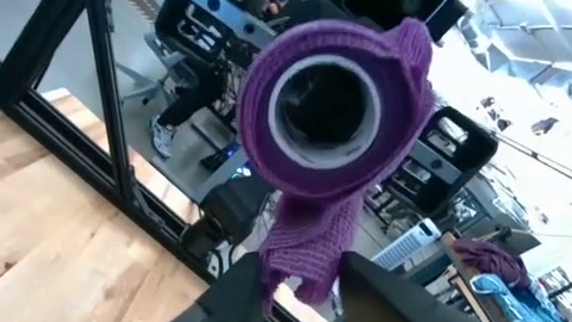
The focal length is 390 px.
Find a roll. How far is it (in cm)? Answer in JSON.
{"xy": [323, 168], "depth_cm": 10.6}
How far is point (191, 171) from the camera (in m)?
2.552
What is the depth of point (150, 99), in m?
2.803
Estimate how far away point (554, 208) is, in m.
3.704
